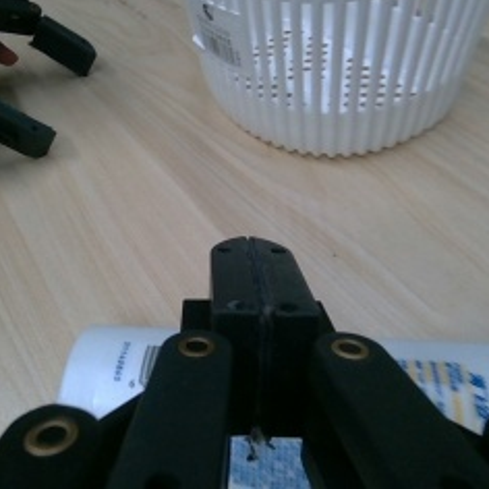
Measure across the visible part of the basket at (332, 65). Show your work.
Actual span ~ 12.4 cm
Opposite edges: (206, 74), (463, 74)
Span in pixels = 463 - 206 = 257 px
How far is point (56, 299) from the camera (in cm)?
21.1
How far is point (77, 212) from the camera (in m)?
0.24
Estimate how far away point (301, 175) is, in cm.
22.9
